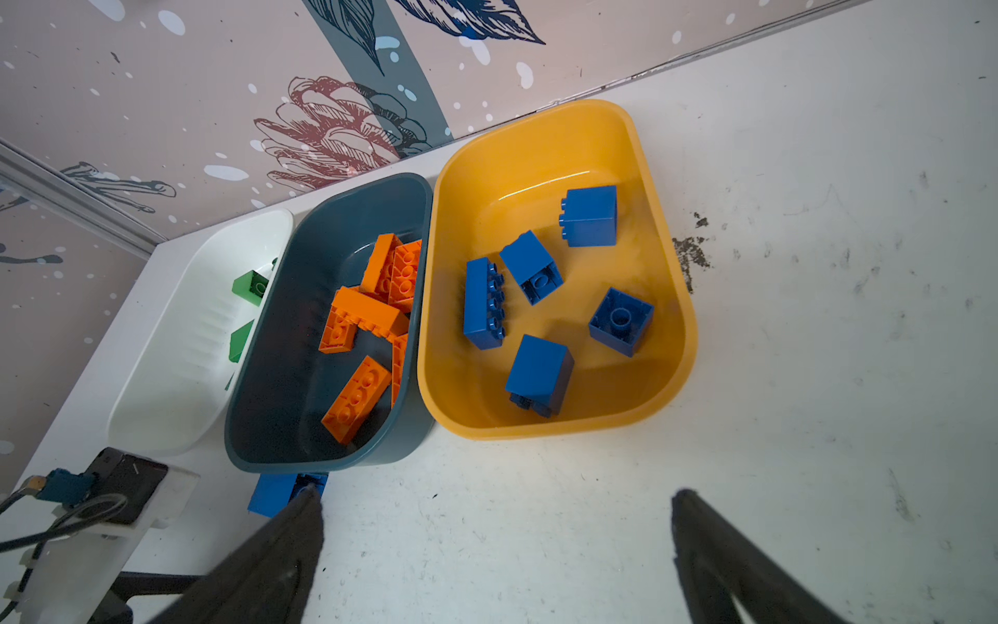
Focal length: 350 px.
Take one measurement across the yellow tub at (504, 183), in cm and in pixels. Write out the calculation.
Physical size: about 16.3 cm
Edges: (423, 298), (673, 248)
Size in the image = sqrt((673 - 423)^2 + (298 - 248)^2) = 255 px
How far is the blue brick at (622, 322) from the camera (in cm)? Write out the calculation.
Physical size: about 3.4 cm
Edges: (597, 309), (643, 333)
Size in the image = sqrt((643 - 597)^2 + (333 - 309)^2) = 52 px
Depth = focal length * physical size / size in the image = 350 * 3.4 / 52 = 22.9 cm
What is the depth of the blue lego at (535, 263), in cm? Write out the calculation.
Physical size: about 3.2 cm
Edges: (514, 279), (549, 254)
Size in the image = sqrt((549 - 514)^2 + (279 - 254)^2) = 43 px
Depth = focal length * physical size / size in the image = 350 * 3.2 / 43 = 26.0 cm
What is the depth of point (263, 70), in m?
0.423
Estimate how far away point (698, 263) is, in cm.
25.8
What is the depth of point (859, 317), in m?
0.208
